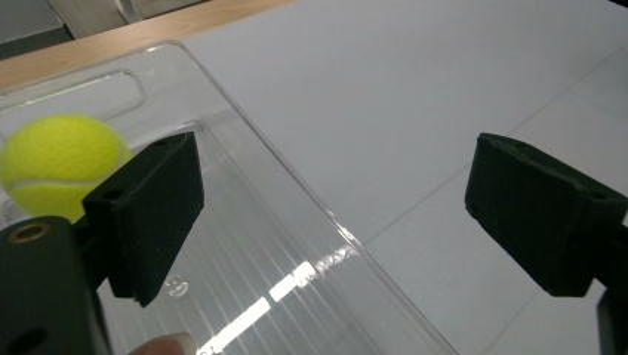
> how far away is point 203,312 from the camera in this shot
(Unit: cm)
18.5 centimetres from the camera.
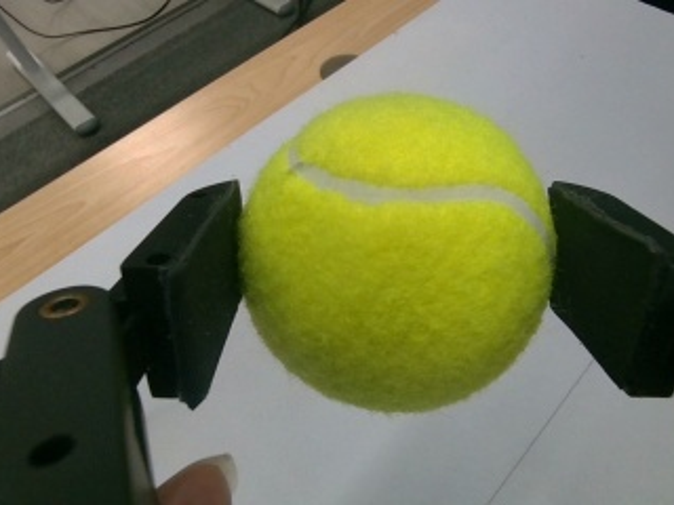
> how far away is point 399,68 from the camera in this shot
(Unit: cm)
40.8 centimetres from the camera.
